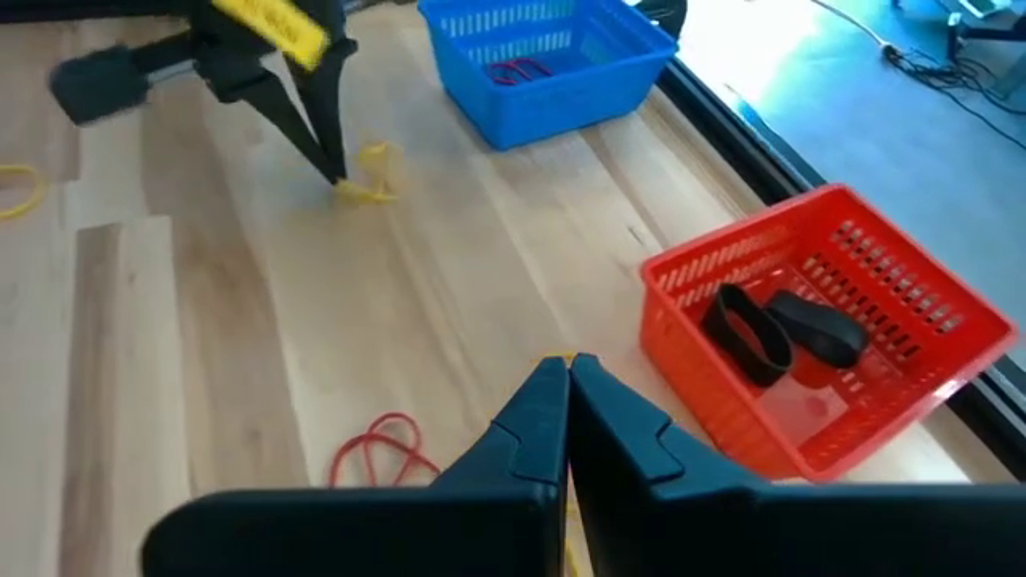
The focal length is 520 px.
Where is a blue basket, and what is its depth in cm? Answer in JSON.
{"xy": [603, 50], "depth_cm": 41.5}
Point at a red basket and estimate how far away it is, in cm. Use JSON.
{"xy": [821, 249], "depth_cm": 30.6}
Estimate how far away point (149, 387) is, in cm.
23.1
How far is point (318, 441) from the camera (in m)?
0.227
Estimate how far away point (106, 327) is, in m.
0.244
